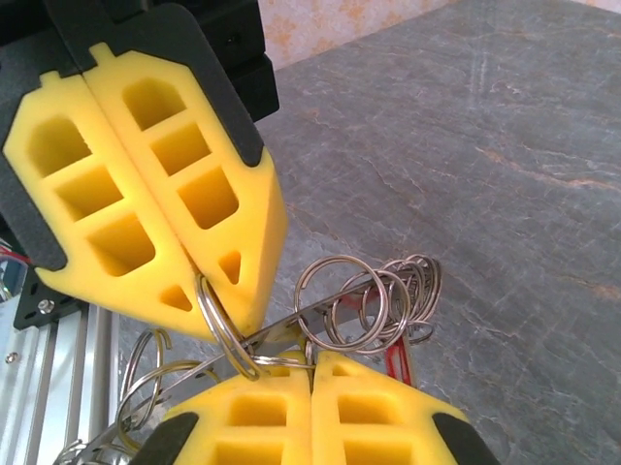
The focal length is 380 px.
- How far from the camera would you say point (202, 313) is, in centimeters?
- about 7.6 cm
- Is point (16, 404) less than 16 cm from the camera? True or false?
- false
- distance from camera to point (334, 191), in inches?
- about 15.5 in
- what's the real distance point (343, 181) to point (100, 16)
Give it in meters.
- about 0.332 m
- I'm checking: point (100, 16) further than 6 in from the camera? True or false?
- false
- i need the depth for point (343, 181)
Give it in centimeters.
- about 40.2 cm
